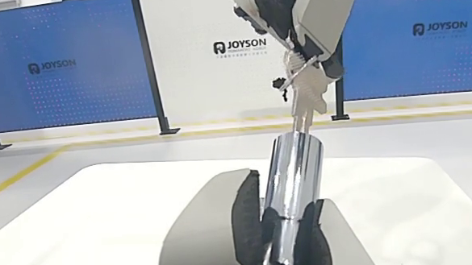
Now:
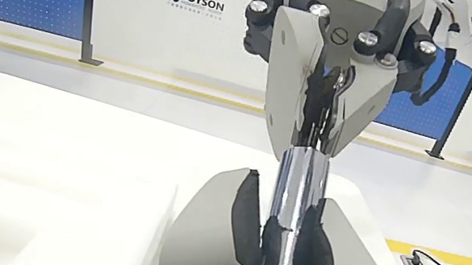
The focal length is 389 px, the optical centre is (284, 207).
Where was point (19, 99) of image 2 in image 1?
[119, 179]
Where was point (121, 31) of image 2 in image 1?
[186, 96]
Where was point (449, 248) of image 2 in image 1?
out of view
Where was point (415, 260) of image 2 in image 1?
out of view
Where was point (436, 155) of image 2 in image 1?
out of view
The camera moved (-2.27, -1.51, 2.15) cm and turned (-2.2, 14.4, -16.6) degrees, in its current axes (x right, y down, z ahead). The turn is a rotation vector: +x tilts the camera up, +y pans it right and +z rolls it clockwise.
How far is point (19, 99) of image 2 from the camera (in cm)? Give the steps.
Match in image 1: (119, 179)
Lens distortion: too large to triangulate
Depth ≈ 49.5 cm
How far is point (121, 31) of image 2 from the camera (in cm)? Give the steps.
Match in image 1: (186, 96)
Lens distortion: small
With the camera's turn undone = (186, 96) rotated by (2.2, -14.4, 16.6) degrees = (116, 28)
Shift in x = 116 - 121 = -5 px, too small to triangulate
Depth ≈ 281.4 cm
